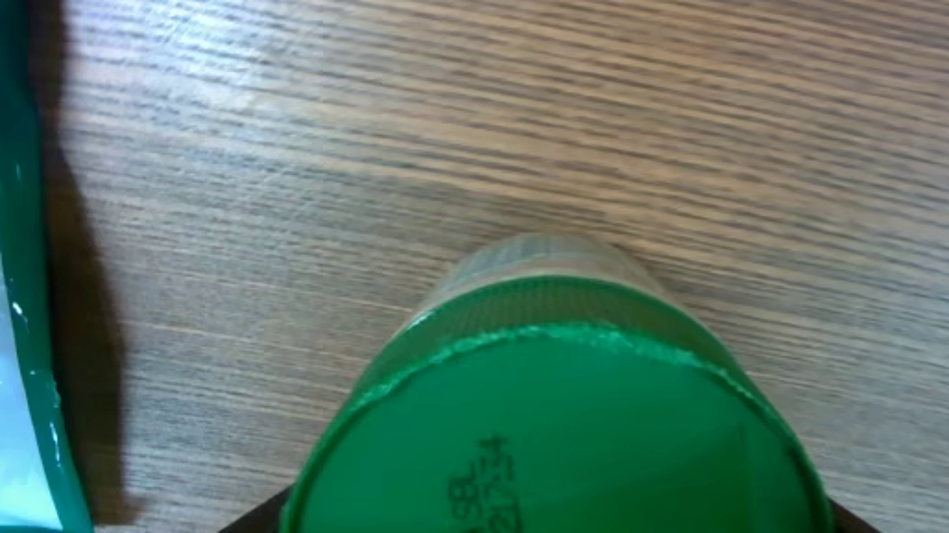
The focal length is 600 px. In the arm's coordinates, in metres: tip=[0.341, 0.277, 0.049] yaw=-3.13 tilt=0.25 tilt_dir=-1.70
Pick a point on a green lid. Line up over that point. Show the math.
Green lid: pixel (556, 473)
Where the gripper would land: (552, 503)
Error right in the picture ~ 0.000 m
Error up in the picture ~ 0.019 m
Picture right, in the arm's axes = (cos(yaw), sin(yaw)) = (cos(-3.13), sin(-3.13)) = (-1.000, -0.012)
Picture up, in the arm's axes = (-sin(yaw), cos(yaw)) = (0.012, -1.000)
Move = error right * picture right + error up * picture up = 0.000 * (-1.000, -0.012) + 0.019 * (0.012, -1.000) = (0.000, -0.019) m
New position = tip + move = (0.341, 0.277) + (0.000, -0.019) = (0.341, 0.258) m
Length of the move = sqrt(0.000**2 + (-0.019)**2) = 0.019 m
Lined up before the move (within 0.02 m)? 0.019 < 0.02, so yes
